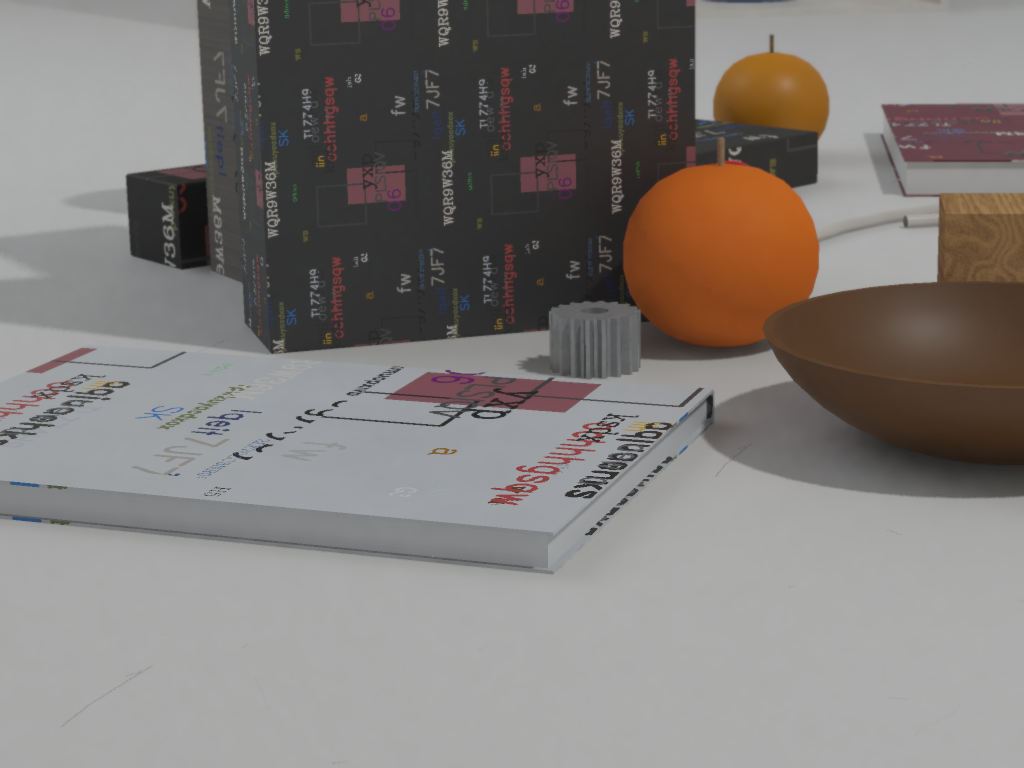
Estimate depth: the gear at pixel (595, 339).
31.5 inches
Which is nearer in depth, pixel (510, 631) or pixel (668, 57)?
pixel (510, 631)
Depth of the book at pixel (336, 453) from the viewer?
26.5 inches
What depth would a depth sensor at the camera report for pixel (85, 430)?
27.7 inches
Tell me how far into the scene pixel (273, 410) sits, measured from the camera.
28.5 inches
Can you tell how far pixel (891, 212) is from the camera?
42.6 inches
